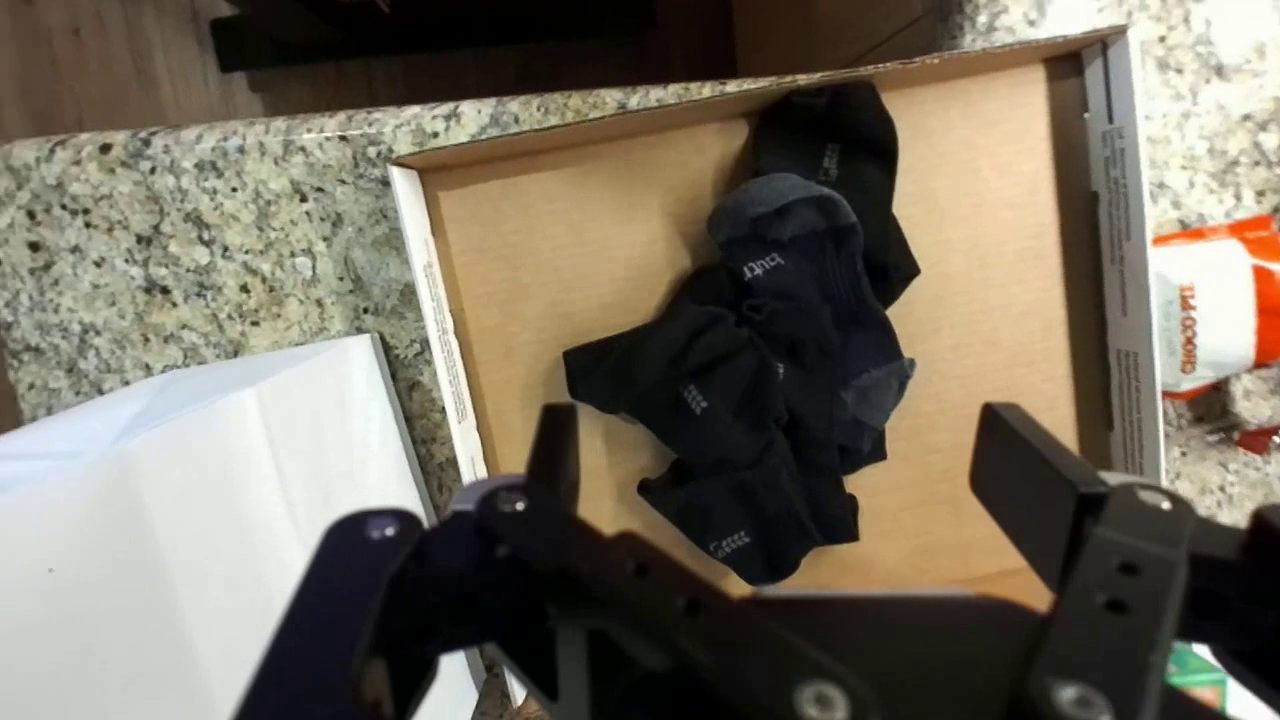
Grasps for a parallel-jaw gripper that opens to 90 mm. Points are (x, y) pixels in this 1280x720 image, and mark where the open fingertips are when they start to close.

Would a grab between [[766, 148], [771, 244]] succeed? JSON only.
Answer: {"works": true}

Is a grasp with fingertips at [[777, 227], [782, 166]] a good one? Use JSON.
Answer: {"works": true}

